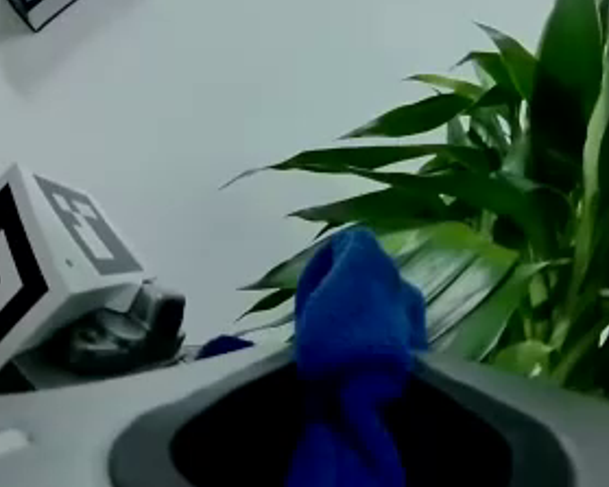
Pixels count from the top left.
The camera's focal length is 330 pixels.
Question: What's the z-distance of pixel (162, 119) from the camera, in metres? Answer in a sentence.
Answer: The z-distance from the camera to pixel (162, 119) is 0.362 metres.

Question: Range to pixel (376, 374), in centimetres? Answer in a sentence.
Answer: The distance from the camera to pixel (376, 374) is 8.9 centimetres.

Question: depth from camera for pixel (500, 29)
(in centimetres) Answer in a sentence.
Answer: The distance between the lens and pixel (500, 29) is 56.9 centimetres.

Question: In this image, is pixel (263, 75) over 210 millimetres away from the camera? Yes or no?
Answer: Yes.

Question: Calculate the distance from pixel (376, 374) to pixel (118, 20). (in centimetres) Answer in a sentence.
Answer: The vector from pixel (376, 374) to pixel (118, 20) has a length of 44.3 centimetres.

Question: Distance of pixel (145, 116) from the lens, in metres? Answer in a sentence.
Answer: The range from the camera to pixel (145, 116) is 0.354 metres.

